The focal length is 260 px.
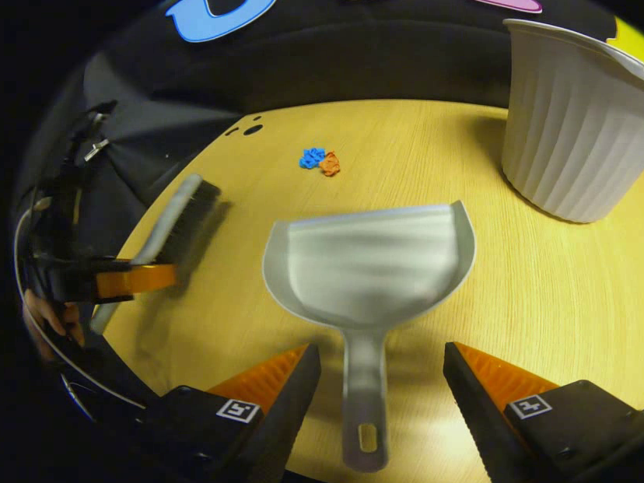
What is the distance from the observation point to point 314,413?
0.548 feet

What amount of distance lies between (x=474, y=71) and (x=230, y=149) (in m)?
0.53

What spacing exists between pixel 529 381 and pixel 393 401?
0.12m

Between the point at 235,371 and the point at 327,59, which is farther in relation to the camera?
the point at 327,59

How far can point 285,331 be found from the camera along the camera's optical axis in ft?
0.73

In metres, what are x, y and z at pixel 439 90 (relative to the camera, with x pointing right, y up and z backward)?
(0.214, 0.353, -0.376)

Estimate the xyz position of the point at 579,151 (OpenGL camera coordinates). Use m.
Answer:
(0.213, 0.093, -0.111)

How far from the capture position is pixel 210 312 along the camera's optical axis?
260mm

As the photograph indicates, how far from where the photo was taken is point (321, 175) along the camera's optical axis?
33.8 centimetres

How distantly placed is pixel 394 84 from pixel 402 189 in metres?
0.32

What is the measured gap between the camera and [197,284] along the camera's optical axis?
290mm

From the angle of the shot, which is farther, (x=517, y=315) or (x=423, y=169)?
(x=423, y=169)

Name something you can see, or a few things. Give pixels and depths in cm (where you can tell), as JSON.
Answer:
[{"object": "white ribbed garbage bin", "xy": [583, 127]}, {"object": "grey dustpan", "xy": [369, 264], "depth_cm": 23.1}, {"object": "wooden table", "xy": [579, 306], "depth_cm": 13.1}]

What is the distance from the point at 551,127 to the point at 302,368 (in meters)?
0.29

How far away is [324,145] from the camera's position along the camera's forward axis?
0.39 m

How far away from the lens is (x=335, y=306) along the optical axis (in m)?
0.22

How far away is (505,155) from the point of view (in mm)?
229

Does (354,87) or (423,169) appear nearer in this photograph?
(423,169)
